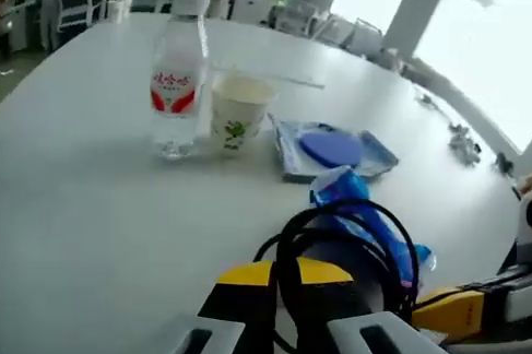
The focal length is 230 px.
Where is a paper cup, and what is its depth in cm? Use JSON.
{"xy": [236, 103], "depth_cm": 22.3}
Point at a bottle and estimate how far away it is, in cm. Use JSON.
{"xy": [180, 62], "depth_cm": 17.5}
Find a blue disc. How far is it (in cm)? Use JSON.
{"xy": [333, 149], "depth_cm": 34.6}
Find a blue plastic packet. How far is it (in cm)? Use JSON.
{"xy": [343, 188], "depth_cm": 19.2}
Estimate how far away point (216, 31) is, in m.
0.698
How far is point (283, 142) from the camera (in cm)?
29.9
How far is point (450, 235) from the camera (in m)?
0.309
